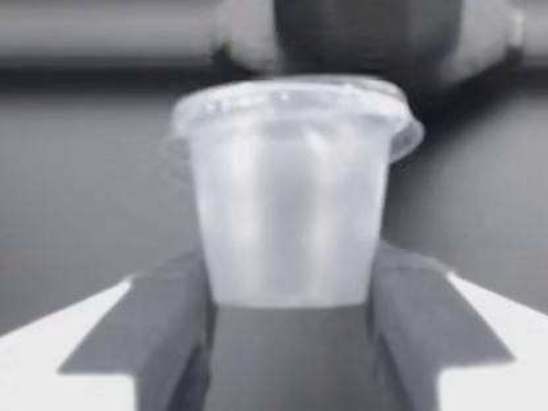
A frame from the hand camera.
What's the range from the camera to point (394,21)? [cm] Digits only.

49.4

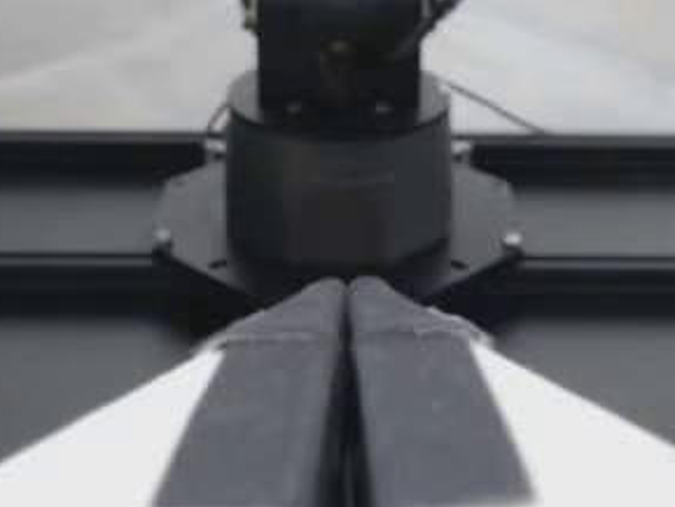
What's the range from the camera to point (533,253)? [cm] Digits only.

82.5

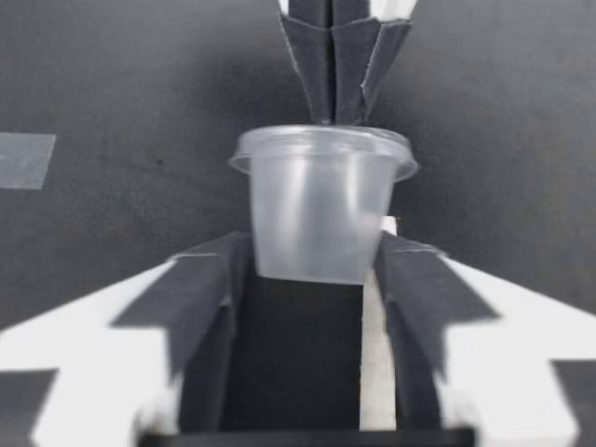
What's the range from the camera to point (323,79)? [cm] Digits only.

14.4

